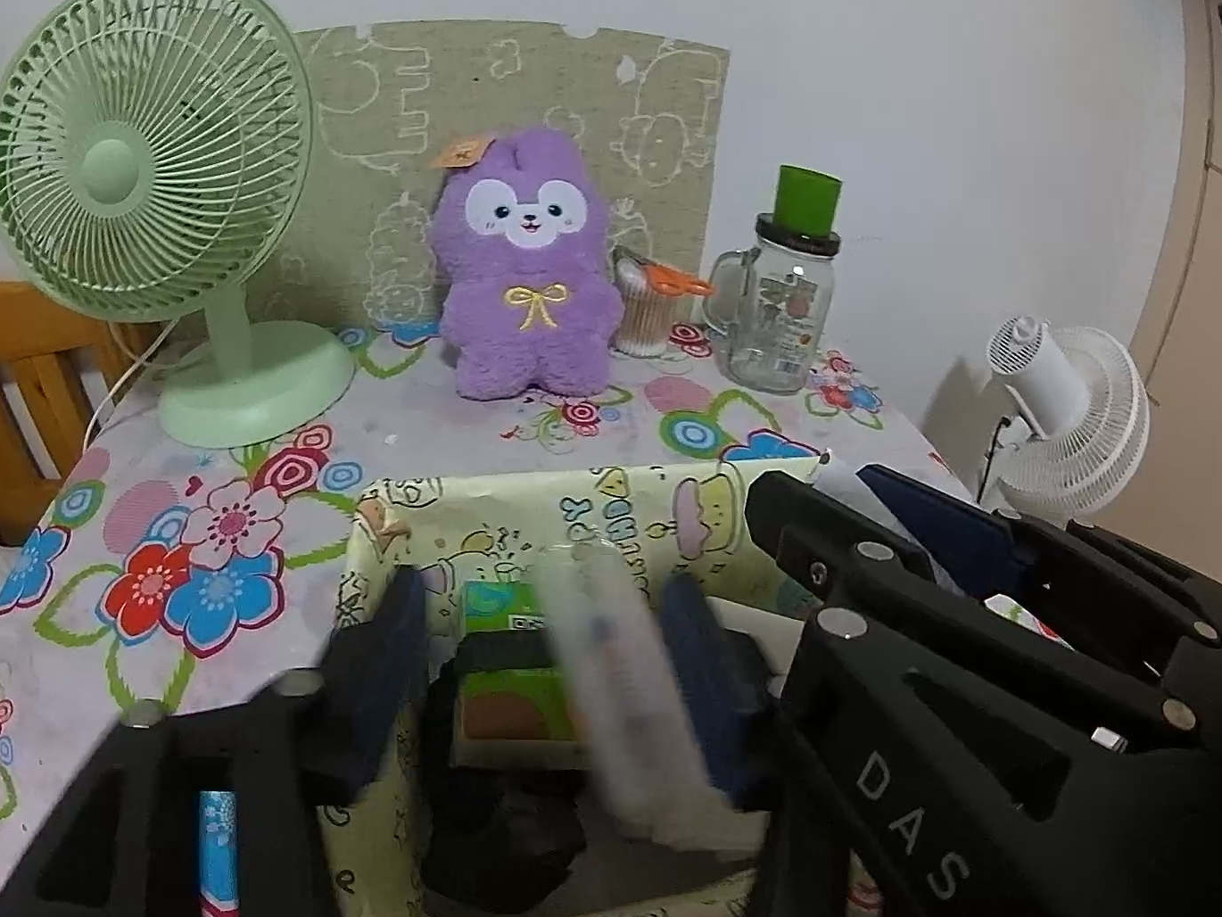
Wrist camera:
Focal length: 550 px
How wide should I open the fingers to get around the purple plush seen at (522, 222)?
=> 12.0 cm
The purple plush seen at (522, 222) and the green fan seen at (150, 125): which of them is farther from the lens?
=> The purple plush
